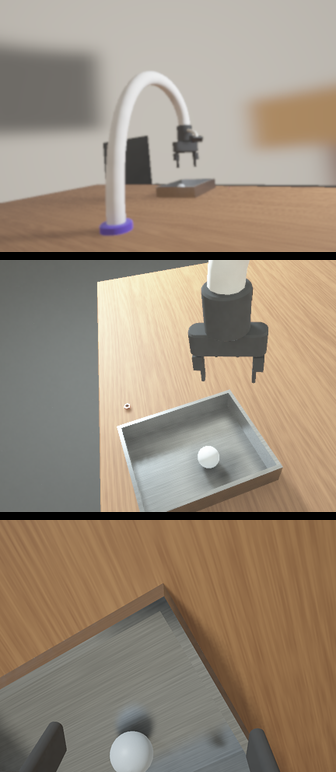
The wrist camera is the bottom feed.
the ball @ (131, 752) depth (from camera) (centimetres)	24.5
the ball @ (131, 752) to the spot at pixel (66, 701) straight line (centimetres)	7.7
the tray @ (125, 696) distance from lens (centimetres)	26.3
which farther the spot at pixel (93, 709) or the spot at pixel (335, 549)	spot at pixel (93, 709)
the spot at pixel (66, 701) distance to camera (centimetres)	26.3
the spot at pixel (237, 595) camera depth (centimetres)	23.2
the spot at pixel (47, 629) camera range (centimetres)	23.9
